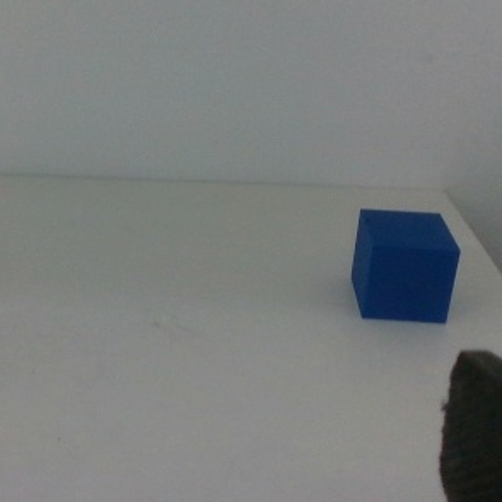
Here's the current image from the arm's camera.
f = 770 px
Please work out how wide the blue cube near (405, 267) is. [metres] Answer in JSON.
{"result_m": 0.061}
